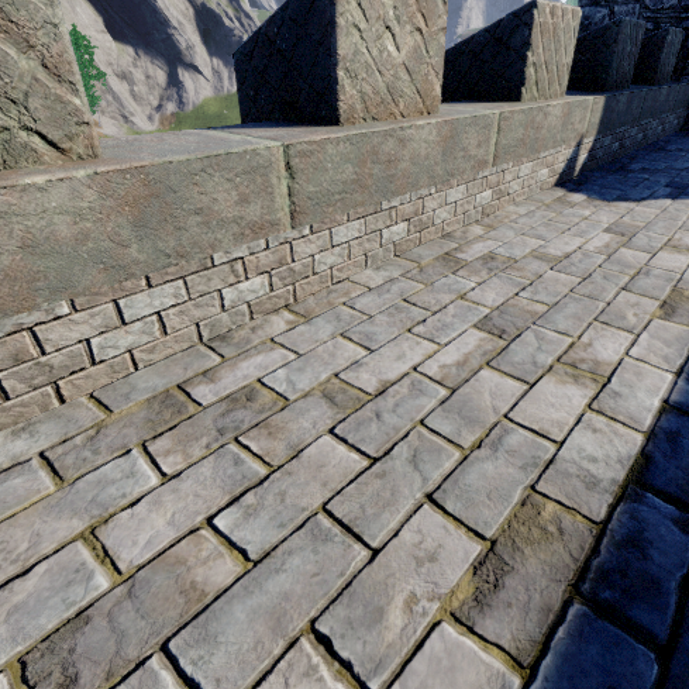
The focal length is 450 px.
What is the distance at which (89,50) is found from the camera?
66.0 meters

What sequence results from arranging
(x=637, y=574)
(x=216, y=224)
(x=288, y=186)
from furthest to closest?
(x=288, y=186) > (x=216, y=224) > (x=637, y=574)

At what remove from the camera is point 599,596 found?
4.71ft

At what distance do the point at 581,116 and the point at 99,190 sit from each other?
6117 millimetres

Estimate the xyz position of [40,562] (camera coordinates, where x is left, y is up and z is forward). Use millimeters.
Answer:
(1035, -744, 1628)

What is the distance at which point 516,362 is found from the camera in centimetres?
252

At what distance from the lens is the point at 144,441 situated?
211 cm

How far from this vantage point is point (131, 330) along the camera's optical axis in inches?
96.2

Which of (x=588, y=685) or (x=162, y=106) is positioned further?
(x=162, y=106)

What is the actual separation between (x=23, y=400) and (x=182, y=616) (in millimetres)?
1363

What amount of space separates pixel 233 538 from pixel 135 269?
142cm

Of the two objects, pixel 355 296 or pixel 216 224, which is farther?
pixel 355 296

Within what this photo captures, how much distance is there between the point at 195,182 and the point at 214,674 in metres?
2.10

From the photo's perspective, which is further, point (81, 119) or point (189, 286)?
point (189, 286)

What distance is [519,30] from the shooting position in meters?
4.75

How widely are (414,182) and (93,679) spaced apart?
3.55 meters

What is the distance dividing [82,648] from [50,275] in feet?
4.84

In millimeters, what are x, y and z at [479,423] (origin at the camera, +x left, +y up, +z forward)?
(-649, -372, 2122)

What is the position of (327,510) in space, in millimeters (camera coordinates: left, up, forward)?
(60, -639, 1766)

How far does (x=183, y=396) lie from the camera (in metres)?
2.40

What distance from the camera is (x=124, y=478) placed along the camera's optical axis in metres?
1.91

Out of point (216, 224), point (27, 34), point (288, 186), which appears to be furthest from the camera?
point (288, 186)

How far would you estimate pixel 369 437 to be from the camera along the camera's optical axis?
6.75 feet
